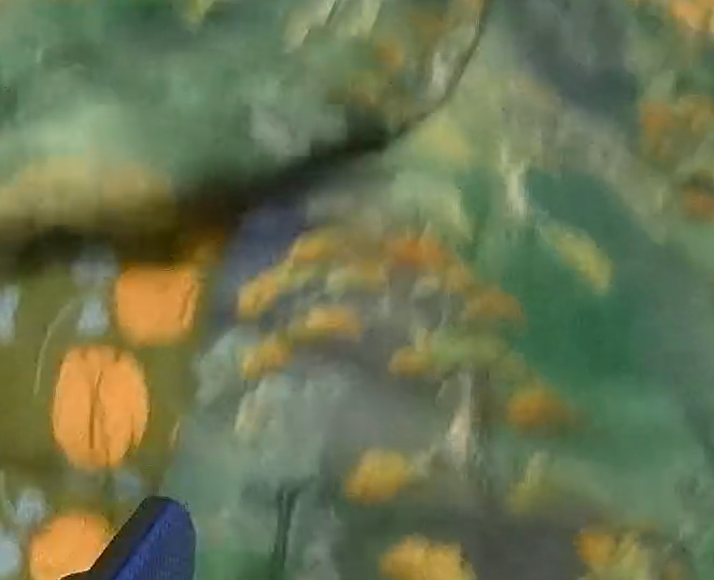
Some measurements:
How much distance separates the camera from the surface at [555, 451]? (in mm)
about 216 millimeters

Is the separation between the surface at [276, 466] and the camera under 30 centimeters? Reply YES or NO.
YES

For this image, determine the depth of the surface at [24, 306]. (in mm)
about 233 millimeters

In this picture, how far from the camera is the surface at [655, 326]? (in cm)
about 26.2 centimeters

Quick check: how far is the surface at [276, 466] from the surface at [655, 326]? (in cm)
about 16.9 centimeters

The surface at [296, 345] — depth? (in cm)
about 22.9 centimeters

